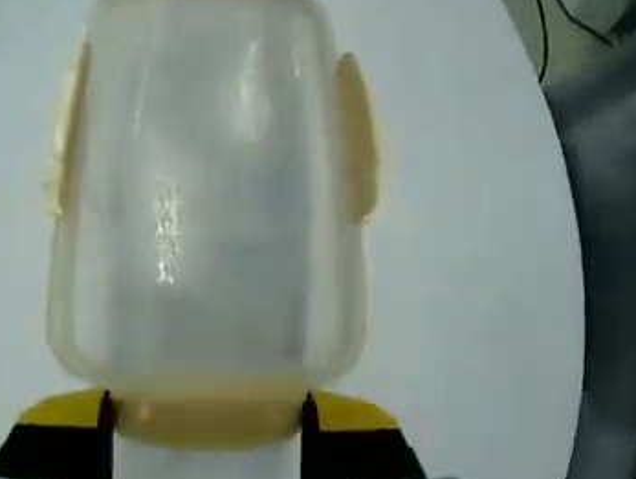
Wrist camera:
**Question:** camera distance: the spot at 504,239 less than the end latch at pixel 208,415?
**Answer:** No.

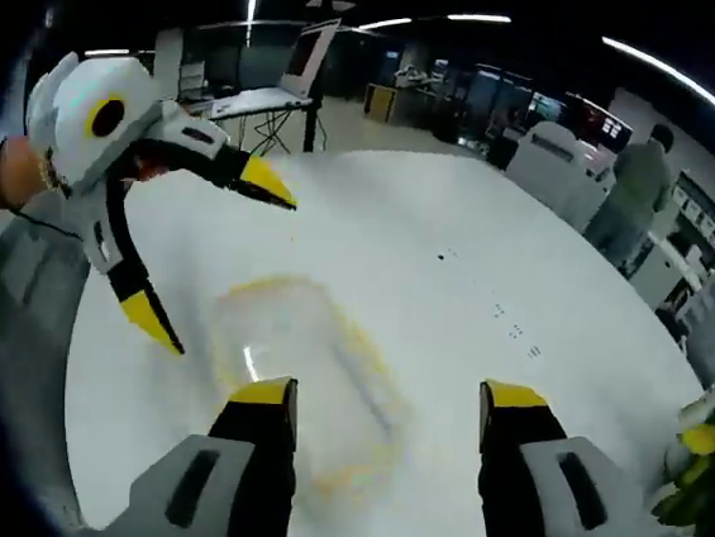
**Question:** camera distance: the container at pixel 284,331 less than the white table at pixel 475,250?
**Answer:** Yes.

